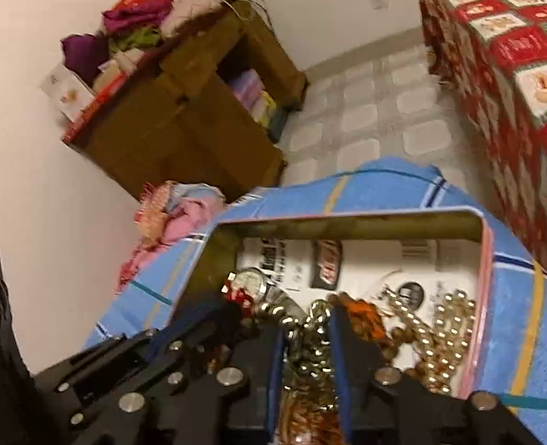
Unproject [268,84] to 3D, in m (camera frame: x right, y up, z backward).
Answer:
(-0.040, 0.789, -1.725)

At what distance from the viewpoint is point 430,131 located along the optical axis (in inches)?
44.22

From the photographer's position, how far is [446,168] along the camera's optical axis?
979mm

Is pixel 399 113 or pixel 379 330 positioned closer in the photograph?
pixel 379 330

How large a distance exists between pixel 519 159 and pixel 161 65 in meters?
0.99

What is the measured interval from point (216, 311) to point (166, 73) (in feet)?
3.19

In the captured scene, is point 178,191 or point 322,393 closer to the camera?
point 322,393

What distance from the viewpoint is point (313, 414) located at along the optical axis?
14.3 centimetres

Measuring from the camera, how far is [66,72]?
0.98 metres

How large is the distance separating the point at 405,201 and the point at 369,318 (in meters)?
0.11

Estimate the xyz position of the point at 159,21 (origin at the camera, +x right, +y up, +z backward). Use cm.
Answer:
(-53.5, 91.1, -118.6)

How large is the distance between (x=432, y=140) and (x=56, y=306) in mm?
1595

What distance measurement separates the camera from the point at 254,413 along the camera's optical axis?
0.07 meters

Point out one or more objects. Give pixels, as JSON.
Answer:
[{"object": "gold bead chain", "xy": [310, 347]}]

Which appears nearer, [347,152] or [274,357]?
[274,357]

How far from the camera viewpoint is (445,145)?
1.04m

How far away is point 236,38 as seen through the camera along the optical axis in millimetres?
1416

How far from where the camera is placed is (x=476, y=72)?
451 millimetres
